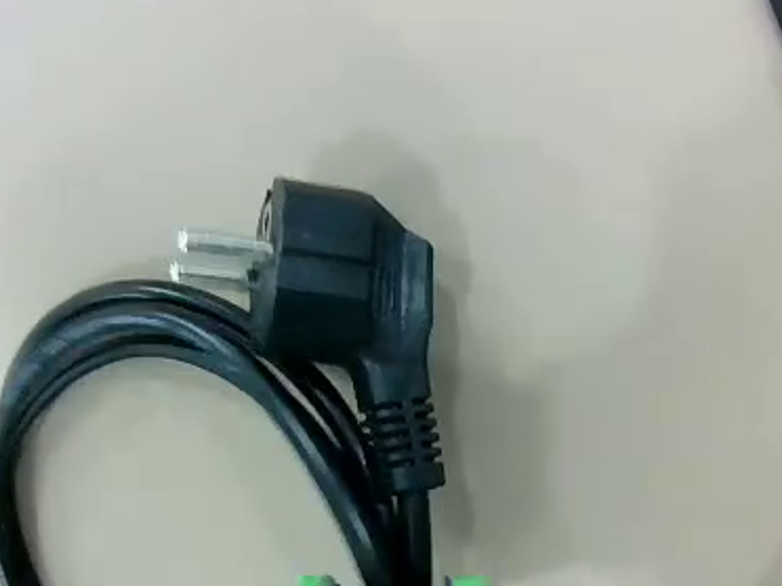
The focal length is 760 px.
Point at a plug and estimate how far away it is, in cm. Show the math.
Pixel: (335, 276)
Edges: (310, 360), (426, 242)
Size in the image = sqrt((426 - 310)^2 + (360 - 242)^2) = 165 px
Real size ≈ 3.3 cm
Distance = focal length * real size / size in the image = 760 * 3.3 / 165 = 15.2 cm
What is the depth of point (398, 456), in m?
0.15
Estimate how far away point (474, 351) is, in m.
0.17
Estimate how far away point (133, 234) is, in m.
0.19
